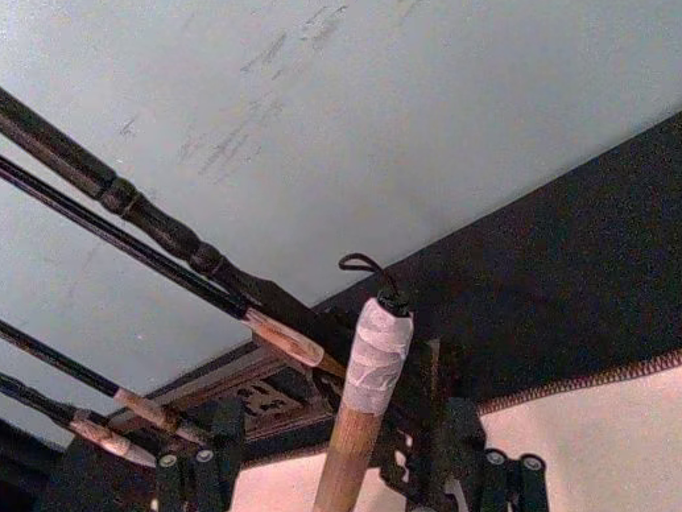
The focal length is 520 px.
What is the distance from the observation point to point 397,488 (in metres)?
0.235

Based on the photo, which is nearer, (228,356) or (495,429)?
(495,429)

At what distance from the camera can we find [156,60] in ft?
1.077

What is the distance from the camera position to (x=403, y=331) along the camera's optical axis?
5.23 inches

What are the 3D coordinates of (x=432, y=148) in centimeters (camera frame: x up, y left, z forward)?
(7.1, -6.0, 34.3)

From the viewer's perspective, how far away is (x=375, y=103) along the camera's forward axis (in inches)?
12.84

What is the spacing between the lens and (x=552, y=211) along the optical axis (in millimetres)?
318

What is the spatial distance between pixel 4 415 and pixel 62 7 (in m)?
0.864

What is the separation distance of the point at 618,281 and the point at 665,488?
0.320ft

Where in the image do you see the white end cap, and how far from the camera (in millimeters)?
[377,343], 133 millimeters

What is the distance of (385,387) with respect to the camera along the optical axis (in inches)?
5.56

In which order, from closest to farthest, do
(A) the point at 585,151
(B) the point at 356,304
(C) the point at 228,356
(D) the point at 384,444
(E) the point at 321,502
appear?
(E) the point at 321,502 < (D) the point at 384,444 < (A) the point at 585,151 < (B) the point at 356,304 < (C) the point at 228,356

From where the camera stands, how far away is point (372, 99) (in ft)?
1.063

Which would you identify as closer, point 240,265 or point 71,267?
point 240,265

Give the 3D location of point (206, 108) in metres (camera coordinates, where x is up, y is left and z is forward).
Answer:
(0.100, 0.092, 0.350)

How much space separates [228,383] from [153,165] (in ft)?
0.663

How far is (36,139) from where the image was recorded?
173 mm

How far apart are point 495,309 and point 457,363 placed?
39 millimetres
